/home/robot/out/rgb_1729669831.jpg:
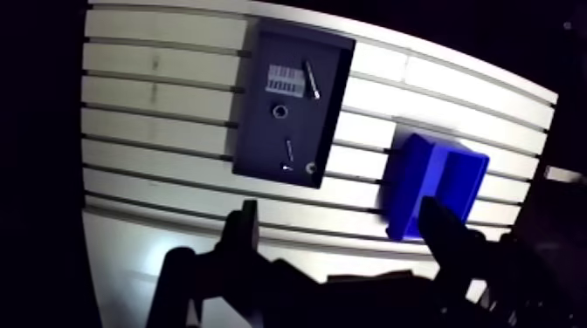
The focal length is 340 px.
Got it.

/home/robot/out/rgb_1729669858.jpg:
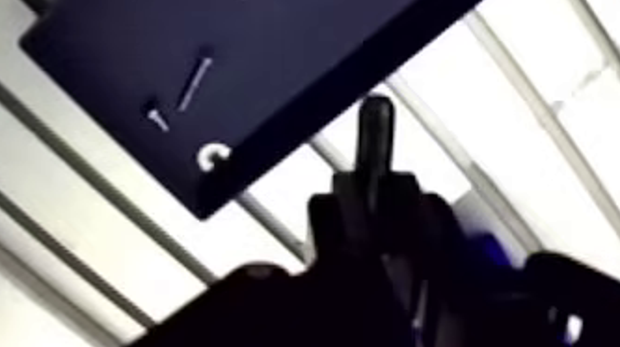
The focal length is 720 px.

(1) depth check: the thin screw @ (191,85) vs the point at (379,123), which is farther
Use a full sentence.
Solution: As for the thin screw @ (191,85) and the point at (379,123), the farther away is the thin screw @ (191,85).
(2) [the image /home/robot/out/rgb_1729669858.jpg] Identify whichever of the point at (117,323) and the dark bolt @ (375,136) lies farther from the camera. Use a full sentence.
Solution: Of the point at (117,323) and the dark bolt @ (375,136), the one farther from the camera is the point at (117,323).
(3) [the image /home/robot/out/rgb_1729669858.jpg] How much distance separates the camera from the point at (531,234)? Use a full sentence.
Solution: The estimated depth of the point at (531,234) from the camera is 40.8 cm.
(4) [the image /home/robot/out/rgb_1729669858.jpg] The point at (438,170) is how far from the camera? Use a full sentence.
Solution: The point at (438,170) appears at a camera distance of 37.9 cm.
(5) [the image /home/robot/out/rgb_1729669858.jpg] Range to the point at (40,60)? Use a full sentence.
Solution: The point at (40,60) has a depth from the camera of 30.6 cm.
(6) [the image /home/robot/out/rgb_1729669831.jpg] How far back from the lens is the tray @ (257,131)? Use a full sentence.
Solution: Looking through the camera, the tray @ (257,131) is about 45.8 cm away.
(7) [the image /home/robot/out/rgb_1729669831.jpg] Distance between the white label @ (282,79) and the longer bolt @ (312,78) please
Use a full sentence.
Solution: A straight line from the white label @ (282,79) to the longer bolt @ (312,78) would be 4.0 cm long.
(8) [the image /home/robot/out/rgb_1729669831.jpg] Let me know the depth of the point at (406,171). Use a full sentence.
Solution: The point at (406,171) is at a depth of 47.1 cm.
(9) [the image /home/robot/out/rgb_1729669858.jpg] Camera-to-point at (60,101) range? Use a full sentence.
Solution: From the lens, the point at (60,101) is about 34.2 cm away.
